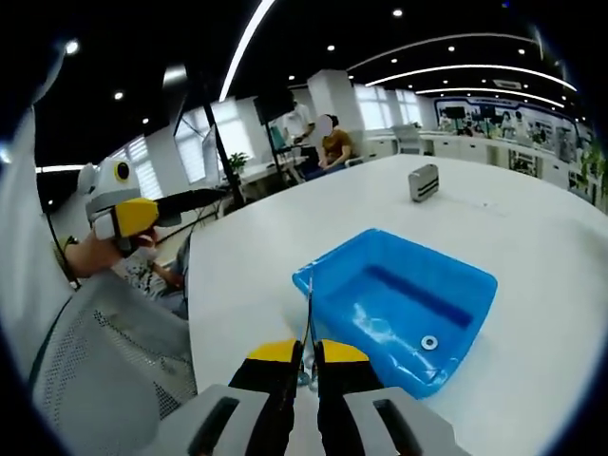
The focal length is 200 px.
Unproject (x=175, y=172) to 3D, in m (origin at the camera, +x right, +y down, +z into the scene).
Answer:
(-2.615, -1.419, 3.209)

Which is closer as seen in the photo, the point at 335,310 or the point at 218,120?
the point at 335,310

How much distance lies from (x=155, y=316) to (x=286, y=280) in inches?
7.85

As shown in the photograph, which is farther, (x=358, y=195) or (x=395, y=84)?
(x=395, y=84)

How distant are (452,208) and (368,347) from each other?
36.7 cm

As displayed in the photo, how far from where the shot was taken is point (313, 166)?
7.498 ft

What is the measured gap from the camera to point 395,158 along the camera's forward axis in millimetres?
932

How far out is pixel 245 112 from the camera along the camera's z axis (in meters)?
3.410

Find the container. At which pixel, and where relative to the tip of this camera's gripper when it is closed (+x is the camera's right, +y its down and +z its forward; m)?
[380, 285], offset (0.083, -0.013, 0.095)

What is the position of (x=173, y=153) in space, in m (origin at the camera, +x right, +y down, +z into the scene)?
(-2.637, -1.788, 3.052)

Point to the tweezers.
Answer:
(309, 323)

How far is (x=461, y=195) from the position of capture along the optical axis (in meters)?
0.377

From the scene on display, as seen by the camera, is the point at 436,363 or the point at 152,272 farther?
the point at 152,272

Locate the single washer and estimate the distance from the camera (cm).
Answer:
(429,342), 13.8 cm

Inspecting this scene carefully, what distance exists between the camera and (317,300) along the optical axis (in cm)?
16.6

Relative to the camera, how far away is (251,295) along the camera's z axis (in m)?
0.270

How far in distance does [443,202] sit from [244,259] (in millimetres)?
439

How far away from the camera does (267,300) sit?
254 mm

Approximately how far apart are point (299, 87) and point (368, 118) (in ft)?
6.113

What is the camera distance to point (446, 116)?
3.210 meters
